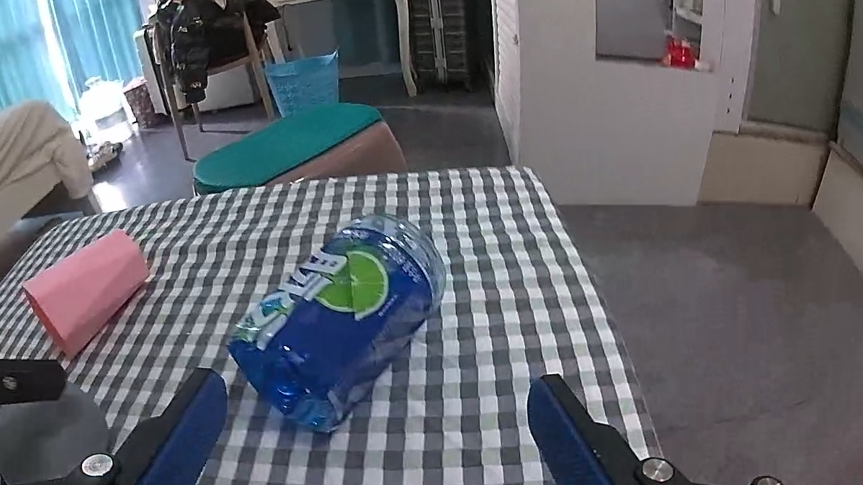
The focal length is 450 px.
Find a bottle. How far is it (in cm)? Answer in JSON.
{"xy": [312, 349], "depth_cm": 19.3}
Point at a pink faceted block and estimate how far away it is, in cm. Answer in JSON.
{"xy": [76, 293], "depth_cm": 27.1}
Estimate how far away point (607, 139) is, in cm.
110.6
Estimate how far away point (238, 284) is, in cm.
32.9
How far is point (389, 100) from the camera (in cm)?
222.3
